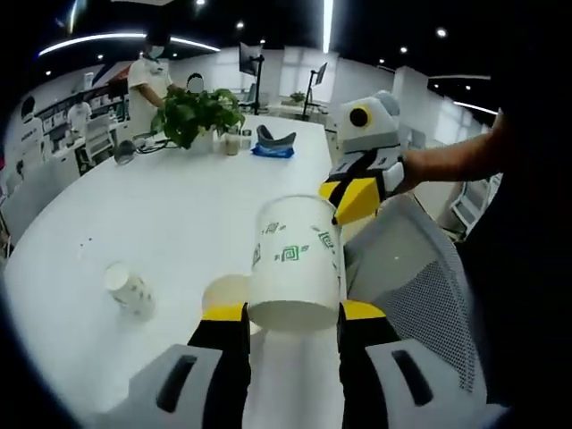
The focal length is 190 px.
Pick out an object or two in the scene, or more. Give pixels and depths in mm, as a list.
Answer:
- table [180,214]: 405 mm
- upturned paper cup [294,264]: 102 mm

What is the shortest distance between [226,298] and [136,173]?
0.696 metres

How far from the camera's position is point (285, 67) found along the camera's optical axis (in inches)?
164.25

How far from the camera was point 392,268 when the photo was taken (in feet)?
1.018

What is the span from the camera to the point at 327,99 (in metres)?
4.531

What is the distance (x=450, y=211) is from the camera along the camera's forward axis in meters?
1.770

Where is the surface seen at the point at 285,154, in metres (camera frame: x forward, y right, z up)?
(0.768, -0.020, 0.252)

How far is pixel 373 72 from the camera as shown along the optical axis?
3846 mm

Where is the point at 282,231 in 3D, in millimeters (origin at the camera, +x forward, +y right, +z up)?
(120, -5, -11)

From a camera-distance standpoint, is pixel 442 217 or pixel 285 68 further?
pixel 285 68

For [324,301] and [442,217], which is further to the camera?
[442,217]

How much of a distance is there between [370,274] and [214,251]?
0.310 m

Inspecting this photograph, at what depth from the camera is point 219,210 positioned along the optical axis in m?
0.441

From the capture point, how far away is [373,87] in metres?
4.060

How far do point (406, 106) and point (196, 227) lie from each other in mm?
5026

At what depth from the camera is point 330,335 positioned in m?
0.237

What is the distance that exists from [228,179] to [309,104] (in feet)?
8.561
